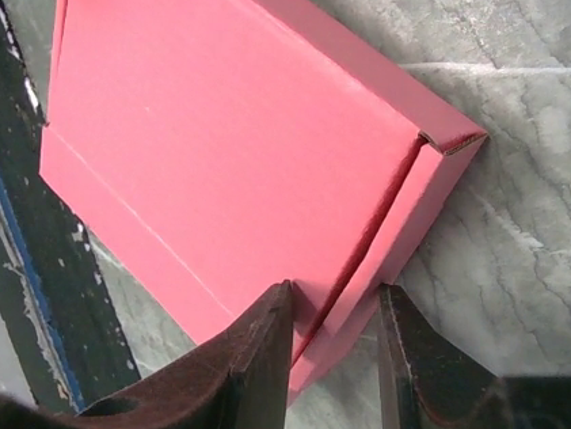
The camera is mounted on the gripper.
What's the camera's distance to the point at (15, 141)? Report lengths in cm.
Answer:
28.7 cm.
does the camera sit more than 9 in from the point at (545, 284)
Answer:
No.
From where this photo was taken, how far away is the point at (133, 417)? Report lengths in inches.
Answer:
2.7 in.
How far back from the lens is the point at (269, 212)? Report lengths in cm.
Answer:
14.8 cm.
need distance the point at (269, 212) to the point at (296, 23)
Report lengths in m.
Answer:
0.045 m.
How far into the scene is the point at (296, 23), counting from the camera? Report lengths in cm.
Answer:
13.1 cm.
